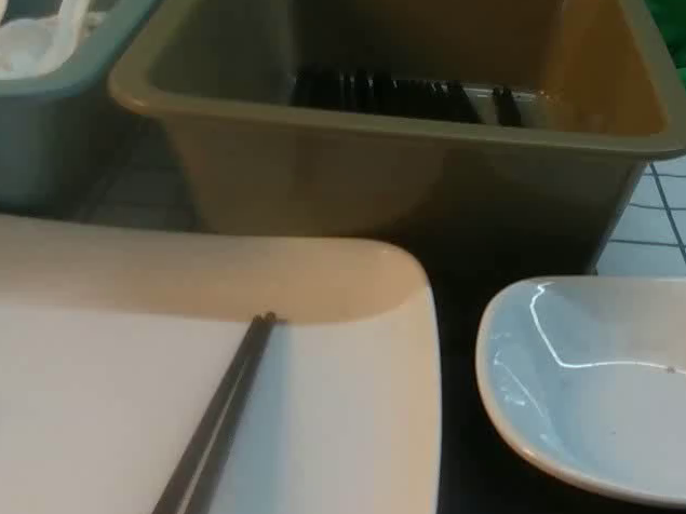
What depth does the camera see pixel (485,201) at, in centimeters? 39.2 centimeters
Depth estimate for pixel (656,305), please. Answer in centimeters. 38.0 centimeters
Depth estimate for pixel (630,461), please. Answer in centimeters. 32.9 centimeters
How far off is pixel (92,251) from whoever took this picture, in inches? 16.7 inches
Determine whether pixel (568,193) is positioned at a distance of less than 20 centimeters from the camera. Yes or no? no
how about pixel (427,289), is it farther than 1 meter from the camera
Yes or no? no
